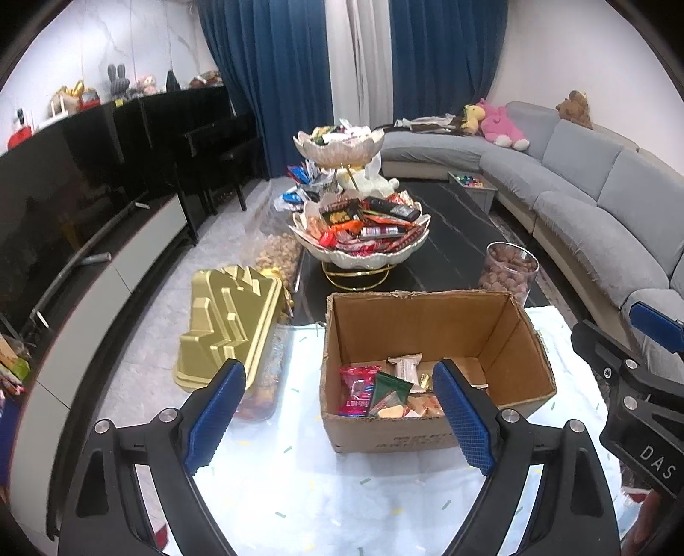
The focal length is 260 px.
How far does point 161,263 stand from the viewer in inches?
47.93

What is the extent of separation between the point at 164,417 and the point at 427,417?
0.188m

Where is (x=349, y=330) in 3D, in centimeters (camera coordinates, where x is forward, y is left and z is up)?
(33.8, -1.3, -5.2)

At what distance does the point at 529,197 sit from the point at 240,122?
2184 mm

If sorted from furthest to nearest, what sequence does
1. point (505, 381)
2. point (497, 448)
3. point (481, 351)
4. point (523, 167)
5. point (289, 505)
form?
point (523, 167), point (481, 351), point (505, 381), point (289, 505), point (497, 448)

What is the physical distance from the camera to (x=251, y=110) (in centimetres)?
199.8

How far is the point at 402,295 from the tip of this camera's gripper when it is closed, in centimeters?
18.2

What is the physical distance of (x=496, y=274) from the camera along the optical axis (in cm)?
35.1

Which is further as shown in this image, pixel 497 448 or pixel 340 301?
pixel 340 301

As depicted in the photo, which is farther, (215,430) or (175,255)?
(175,255)

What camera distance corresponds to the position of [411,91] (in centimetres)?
187.3

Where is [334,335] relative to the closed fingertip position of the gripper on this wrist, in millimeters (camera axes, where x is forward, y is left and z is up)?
(170, 5, -17)

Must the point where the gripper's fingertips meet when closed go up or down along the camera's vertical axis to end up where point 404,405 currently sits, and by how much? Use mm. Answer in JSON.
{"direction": "down", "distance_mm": 109}

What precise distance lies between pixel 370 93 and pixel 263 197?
220.2 cm

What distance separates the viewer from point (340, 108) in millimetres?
1974

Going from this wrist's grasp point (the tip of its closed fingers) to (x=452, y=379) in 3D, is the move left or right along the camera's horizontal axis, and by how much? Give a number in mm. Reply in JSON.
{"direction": "right", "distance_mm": 46}

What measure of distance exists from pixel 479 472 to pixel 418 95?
2.713 meters

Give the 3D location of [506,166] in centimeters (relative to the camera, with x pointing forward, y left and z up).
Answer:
(121.4, -100.7, 74.4)

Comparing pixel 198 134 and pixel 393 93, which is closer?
pixel 198 134

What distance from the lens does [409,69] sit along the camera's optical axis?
1720mm

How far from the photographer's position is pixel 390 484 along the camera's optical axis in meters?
0.258

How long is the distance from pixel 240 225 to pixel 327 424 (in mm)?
1737

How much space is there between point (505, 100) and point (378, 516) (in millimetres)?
3195

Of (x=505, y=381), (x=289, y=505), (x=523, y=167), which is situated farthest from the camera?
(x=523, y=167)

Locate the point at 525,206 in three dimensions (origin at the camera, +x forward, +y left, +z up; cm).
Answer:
(111.1, -100.9, 45.4)

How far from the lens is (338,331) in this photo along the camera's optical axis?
13.28 inches

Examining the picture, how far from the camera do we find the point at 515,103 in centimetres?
165.7
